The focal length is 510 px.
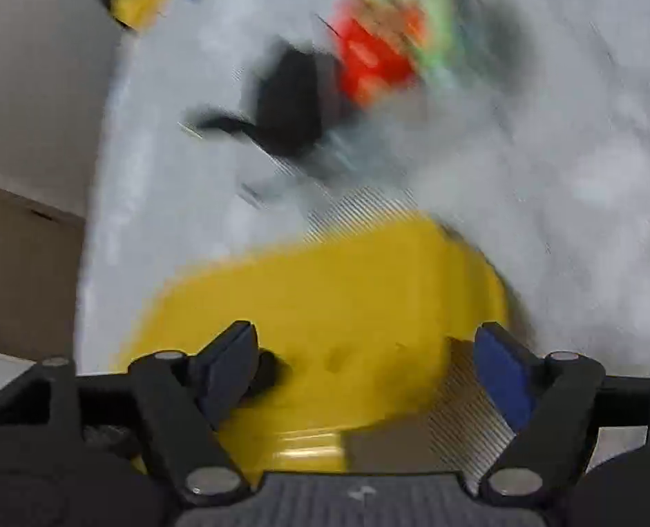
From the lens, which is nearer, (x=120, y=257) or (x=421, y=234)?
(x=421, y=234)

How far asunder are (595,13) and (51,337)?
7.642 ft

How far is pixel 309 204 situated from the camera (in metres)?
0.365

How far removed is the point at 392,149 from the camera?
0.319 m

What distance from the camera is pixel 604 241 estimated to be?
0.205 m

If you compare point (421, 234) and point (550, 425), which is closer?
point (550, 425)

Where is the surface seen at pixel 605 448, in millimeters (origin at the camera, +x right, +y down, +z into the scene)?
(104, 73, 166)

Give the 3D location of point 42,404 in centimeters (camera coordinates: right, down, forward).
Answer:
(-5.2, 2.7, 8.2)

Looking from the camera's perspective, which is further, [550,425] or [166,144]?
[166,144]

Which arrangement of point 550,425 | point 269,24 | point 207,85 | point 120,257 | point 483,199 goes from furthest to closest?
point 120,257 → point 207,85 → point 269,24 → point 483,199 → point 550,425

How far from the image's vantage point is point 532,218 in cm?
23.6

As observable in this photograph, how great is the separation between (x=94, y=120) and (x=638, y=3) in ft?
6.727

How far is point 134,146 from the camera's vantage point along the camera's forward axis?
2.284 ft

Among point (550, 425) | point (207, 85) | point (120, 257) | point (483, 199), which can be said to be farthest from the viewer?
point (120, 257)

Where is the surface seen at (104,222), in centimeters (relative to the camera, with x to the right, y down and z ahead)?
(-32.4, -5.4, 70.7)

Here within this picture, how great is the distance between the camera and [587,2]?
0.754 feet

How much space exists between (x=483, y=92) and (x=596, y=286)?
5.24 inches

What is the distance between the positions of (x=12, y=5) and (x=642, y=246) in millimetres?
1824

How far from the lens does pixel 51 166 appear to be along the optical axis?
2.097 metres

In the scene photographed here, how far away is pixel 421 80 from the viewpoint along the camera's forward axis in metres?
0.291

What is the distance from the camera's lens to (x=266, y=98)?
319 mm

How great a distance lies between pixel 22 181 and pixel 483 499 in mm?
2598

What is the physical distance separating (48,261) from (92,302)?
5.969ft
